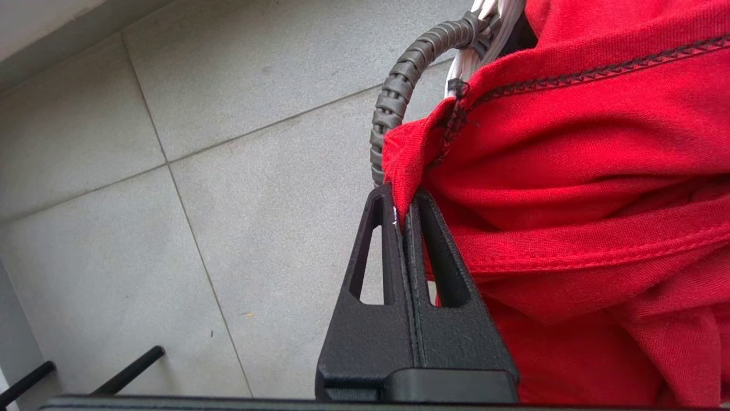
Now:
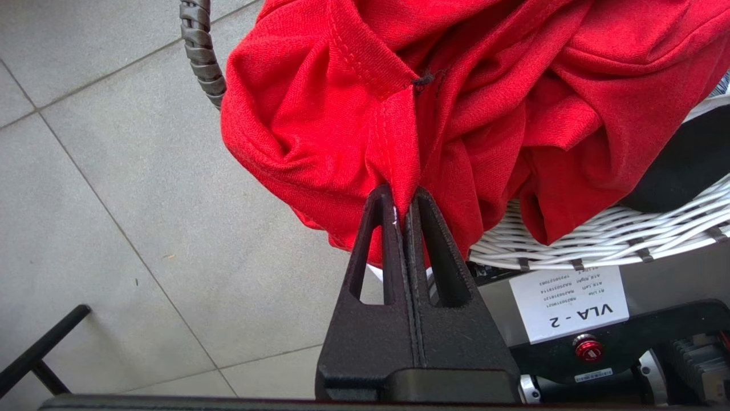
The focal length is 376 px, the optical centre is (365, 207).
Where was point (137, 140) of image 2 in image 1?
[243, 199]
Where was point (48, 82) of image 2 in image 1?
[182, 141]
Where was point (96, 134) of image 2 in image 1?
[209, 189]
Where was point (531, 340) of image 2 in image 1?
out of view
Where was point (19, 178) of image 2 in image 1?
[137, 220]
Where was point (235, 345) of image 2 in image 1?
out of view
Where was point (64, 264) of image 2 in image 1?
[152, 304]
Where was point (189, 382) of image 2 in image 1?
out of view
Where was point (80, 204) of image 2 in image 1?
[180, 250]
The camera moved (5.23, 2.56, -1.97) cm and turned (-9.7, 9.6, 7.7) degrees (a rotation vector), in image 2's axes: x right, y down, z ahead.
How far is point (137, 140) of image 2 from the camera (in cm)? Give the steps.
Match in image 1: (243, 199)
Lens distortion: small
Corrected for the turn = (243, 199) rotated by (9.7, -9.6, -7.7) degrees = (162, 154)
Shift in x = 162 - 137 = 25 px
Pixels from centre = 162 - 365 = -203 px
Depth = (focal length · move right - pixels from centre · move ahead) / shift = (376 · 5.23 - (-203) · (-1.97)) / 25 = (1966.48 - 399.91) / 25 = 1566.57 / 25 = 62.7 cm
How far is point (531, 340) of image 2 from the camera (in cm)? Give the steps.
Match in image 1: out of view, so can't triangulate
Depth ≈ 40.2 cm
